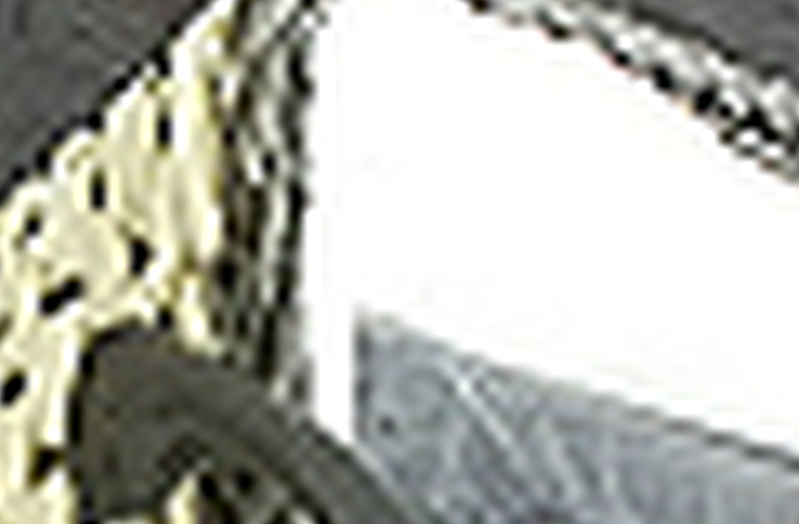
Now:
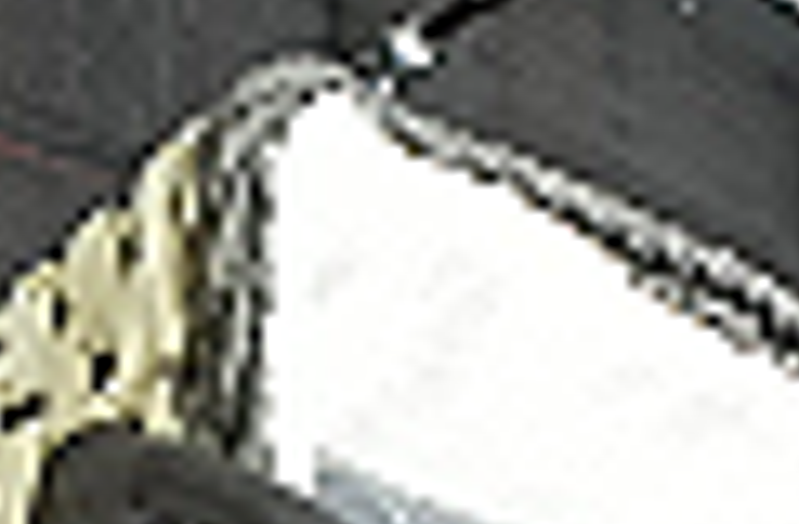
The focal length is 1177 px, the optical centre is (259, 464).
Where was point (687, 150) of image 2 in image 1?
out of view
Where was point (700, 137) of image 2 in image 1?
out of view
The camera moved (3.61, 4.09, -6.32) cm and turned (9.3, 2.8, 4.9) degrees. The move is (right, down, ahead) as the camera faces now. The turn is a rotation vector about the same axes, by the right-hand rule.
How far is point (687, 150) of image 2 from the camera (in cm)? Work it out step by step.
In image 1: out of view, so can't triangulate
Depth by eye ≈ 161.3 cm
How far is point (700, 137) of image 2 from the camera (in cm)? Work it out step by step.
In image 1: out of view, so can't triangulate
Depth by eye ≈ 164.2 cm
